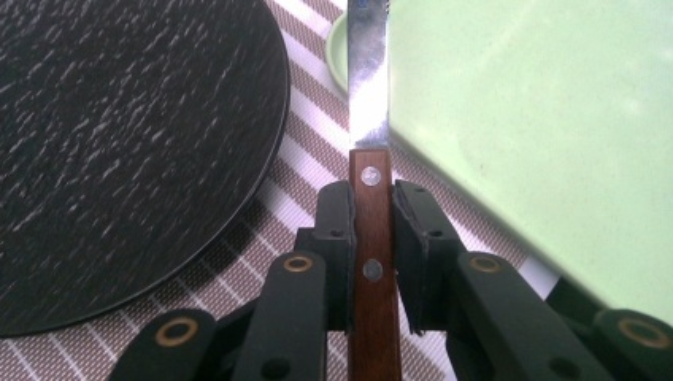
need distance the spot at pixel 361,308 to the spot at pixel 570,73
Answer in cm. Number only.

18.8

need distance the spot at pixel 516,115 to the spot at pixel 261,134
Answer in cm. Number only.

13.2

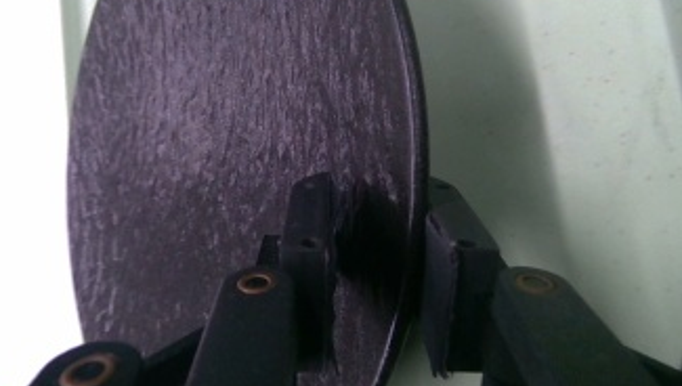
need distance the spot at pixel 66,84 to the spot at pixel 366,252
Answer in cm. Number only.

26.9

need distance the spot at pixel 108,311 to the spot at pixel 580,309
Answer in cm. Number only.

17.5

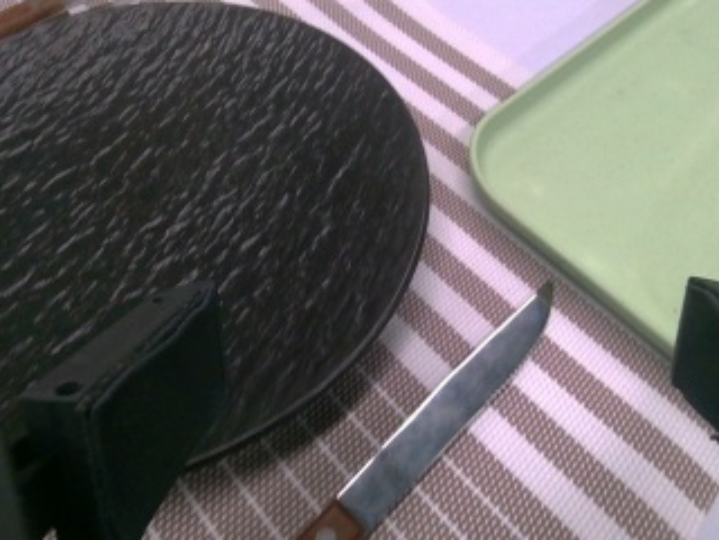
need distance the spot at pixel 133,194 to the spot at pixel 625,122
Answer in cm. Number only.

21.5

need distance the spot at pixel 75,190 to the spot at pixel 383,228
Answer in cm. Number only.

12.0

